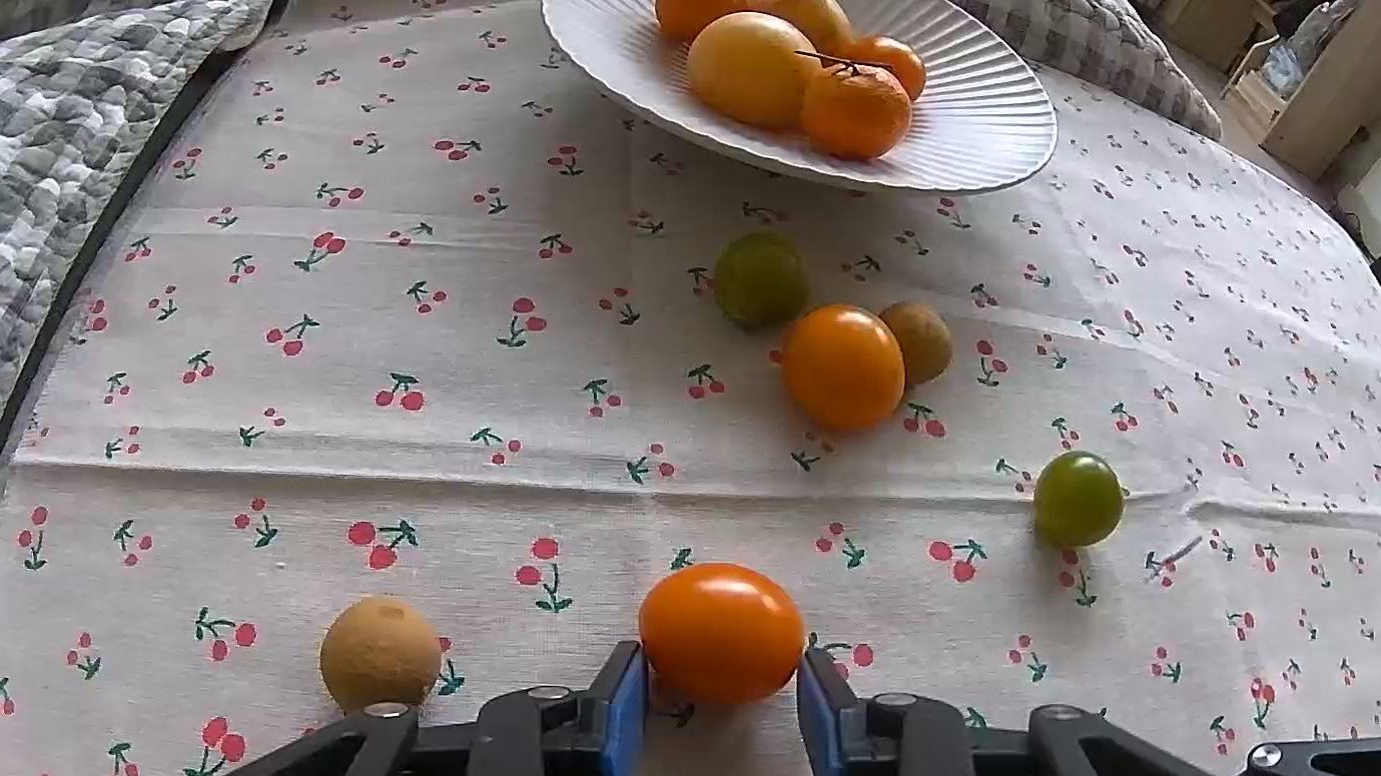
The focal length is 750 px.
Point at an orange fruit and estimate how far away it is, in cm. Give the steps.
Location: (840, 350)
Endpoints: (843, 304), (843, 430)
Apparent size = 430 - 304 = 126 px
Real size ≈ 3.4 cm
Depth = focal length * real size / apparent size = 750 * 3.4 / 126 = 20.2 cm
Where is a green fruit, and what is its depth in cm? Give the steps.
Location: (762, 278)
Endpoints: (713, 291), (807, 267)
Apparent size = sqrt((807 - 713)^2 + (291 - 267)^2) = 97 px
Real size ≈ 2.9 cm
Depth = focal length * real size / apparent size = 750 * 2.9 / 97 = 22.4 cm
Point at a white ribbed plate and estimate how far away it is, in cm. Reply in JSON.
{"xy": [984, 120], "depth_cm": 26.5}
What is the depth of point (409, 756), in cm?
8.6
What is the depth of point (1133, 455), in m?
0.231
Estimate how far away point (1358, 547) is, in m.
0.250
